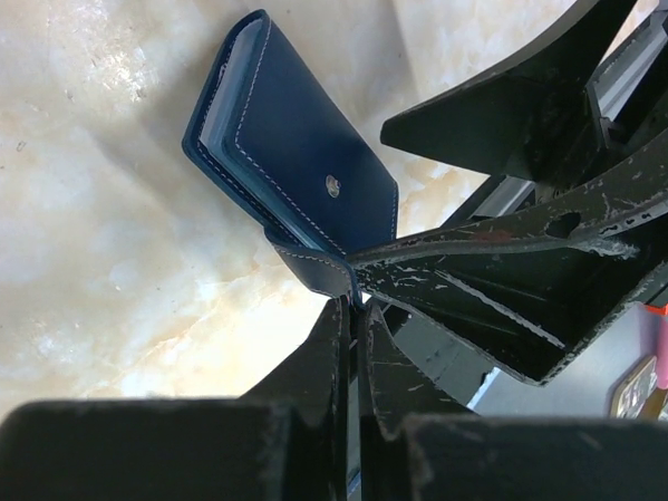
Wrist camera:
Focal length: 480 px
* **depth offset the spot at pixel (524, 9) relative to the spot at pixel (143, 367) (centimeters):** 12.1
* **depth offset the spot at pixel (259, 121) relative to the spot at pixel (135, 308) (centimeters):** -2.8
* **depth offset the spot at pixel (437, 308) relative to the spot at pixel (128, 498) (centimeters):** 13.8
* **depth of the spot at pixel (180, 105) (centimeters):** 18.0
